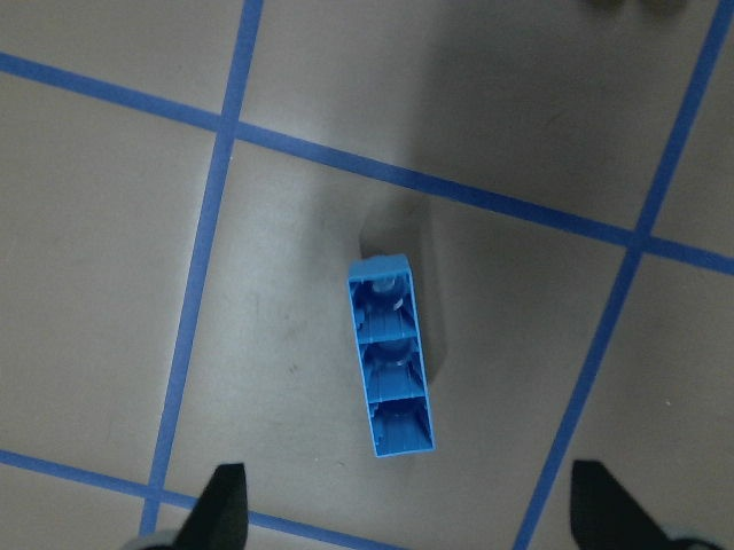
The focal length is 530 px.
[request] Checking: how far is the surface at (244, 269) from the surface at (268, 402)? Roughly is fine.
[reply] Roughly 9 cm.
[request] Checking: how far is the surface at (653, 172) from the surface at (595, 71)? Roughly is fine.
[reply] Roughly 6 cm.
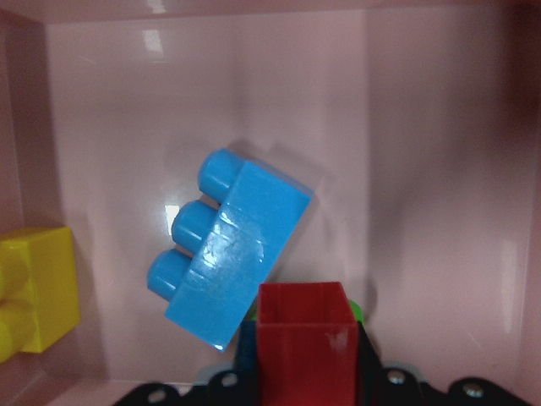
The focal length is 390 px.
[request] Checking: how far is the surface at (453, 137) from the surface at (8, 247)? Roughly is fine.
[reply] Roughly 25 cm.
[request] Checking: how far is the surface at (161, 30) from the surface at (27, 132)? Roughly is fine.
[reply] Roughly 10 cm.
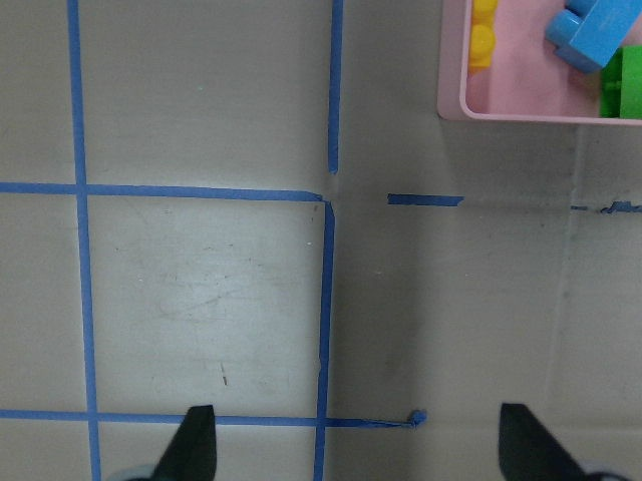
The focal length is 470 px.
[request] Checking: how far is the surface at (165, 378) from the surface at (4, 346)? Roughly is fine.
[reply] Roughly 17 cm.
[request] Checking: how far is the surface at (307, 404) from the surface at (295, 285)? Roughly is fine.
[reply] Roughly 13 cm.
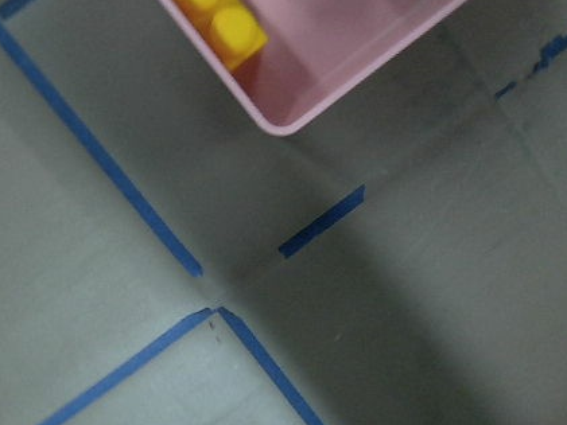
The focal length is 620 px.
[request] Checking: how far is the surface at (151, 410) from the surface at (287, 190)? Roughly is fine.
[reply] Roughly 19 cm.
[request] Checking: how far is the surface at (138, 84) from the surface at (513, 307)? Roughly is fine.
[reply] Roughly 31 cm.
